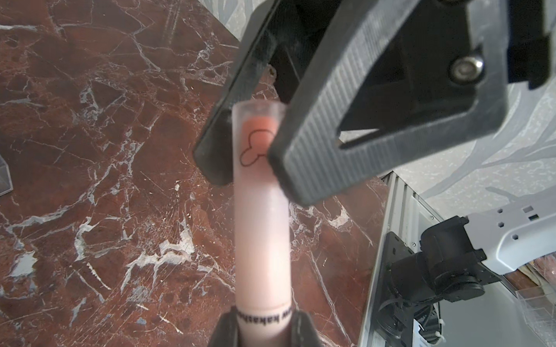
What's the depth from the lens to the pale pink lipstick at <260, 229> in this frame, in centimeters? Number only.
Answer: 7.7
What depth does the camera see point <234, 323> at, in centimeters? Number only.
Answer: 8.5
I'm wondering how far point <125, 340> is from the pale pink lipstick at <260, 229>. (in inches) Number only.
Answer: 9.0
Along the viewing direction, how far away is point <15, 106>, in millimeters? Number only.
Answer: 272
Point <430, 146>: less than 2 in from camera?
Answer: No.
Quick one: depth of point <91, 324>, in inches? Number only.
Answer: 8.3
